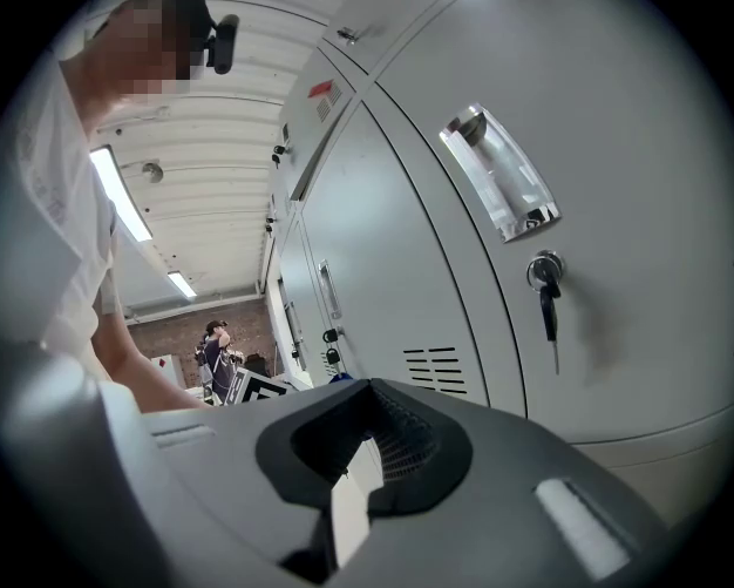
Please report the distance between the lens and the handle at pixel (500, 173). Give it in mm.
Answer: 88 millimeters
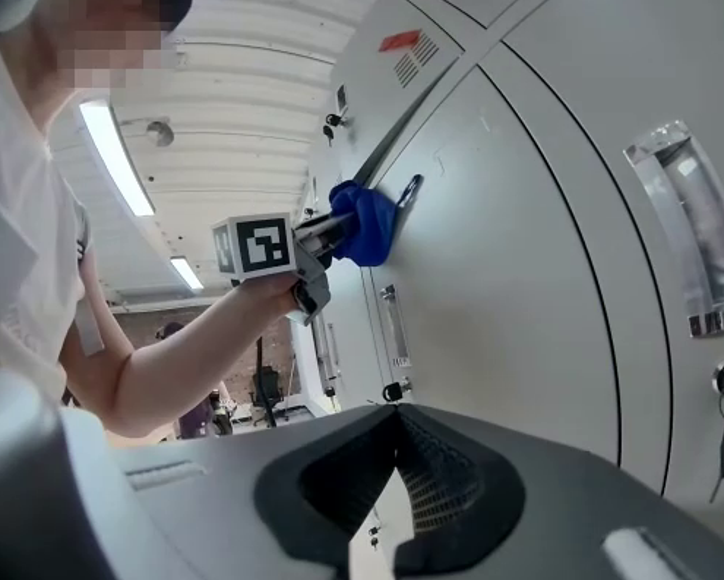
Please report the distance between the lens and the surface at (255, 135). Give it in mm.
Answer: 1581 millimeters
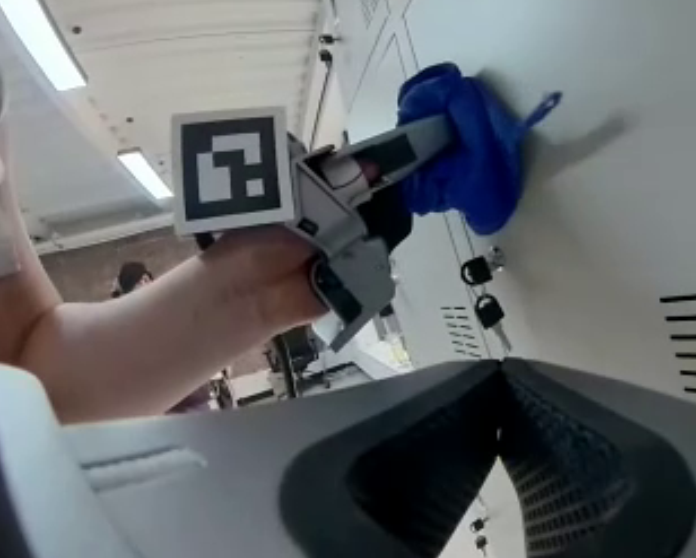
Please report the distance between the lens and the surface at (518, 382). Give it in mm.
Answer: 90 millimeters
